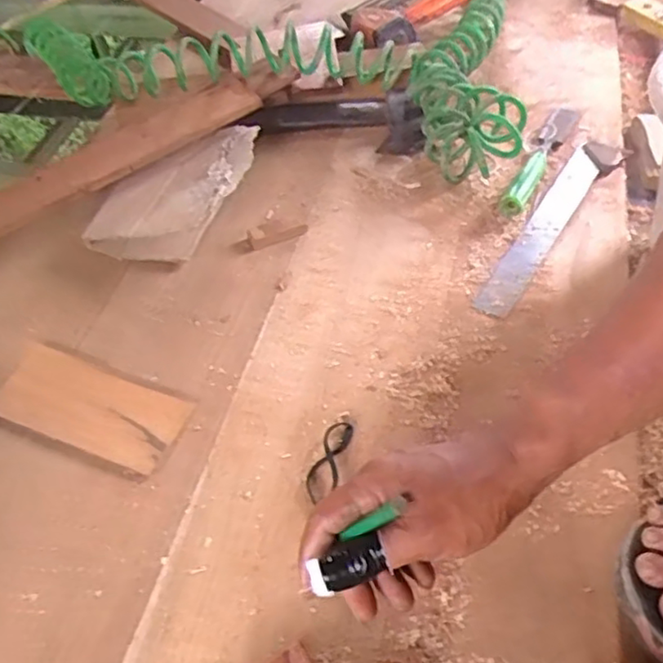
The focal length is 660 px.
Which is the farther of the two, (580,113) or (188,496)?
(580,113)

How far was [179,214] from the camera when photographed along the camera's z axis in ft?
2.162

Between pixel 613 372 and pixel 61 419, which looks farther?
pixel 61 419

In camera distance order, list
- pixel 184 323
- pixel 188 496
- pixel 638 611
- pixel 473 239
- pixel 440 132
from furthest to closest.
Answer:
pixel 440 132 > pixel 473 239 > pixel 184 323 > pixel 188 496 > pixel 638 611

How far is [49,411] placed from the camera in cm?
57.9

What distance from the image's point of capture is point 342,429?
556 mm

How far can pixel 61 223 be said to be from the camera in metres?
0.682

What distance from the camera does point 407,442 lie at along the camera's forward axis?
1.805 ft

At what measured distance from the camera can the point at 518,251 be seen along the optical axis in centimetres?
68.1

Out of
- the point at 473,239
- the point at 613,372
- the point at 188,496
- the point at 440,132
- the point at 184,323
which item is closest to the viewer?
the point at 613,372

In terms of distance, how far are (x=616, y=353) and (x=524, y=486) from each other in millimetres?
90

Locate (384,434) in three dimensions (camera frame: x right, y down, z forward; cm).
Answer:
(4.5, 8.7, 55.4)

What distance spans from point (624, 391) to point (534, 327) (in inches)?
10.40

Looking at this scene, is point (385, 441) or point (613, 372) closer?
point (613, 372)

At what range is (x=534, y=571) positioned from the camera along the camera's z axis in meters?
0.475

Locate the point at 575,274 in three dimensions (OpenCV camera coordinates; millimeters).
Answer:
(247, -58, 665)

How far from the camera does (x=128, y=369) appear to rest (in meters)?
0.598

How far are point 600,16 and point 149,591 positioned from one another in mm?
993

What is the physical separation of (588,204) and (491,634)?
0.476 meters

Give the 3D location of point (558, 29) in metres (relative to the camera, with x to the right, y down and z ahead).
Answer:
(0.335, -0.445, 0.967)

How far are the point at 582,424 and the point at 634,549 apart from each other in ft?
0.518

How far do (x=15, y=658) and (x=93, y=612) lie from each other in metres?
0.055

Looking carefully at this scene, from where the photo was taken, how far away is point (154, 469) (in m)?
0.540
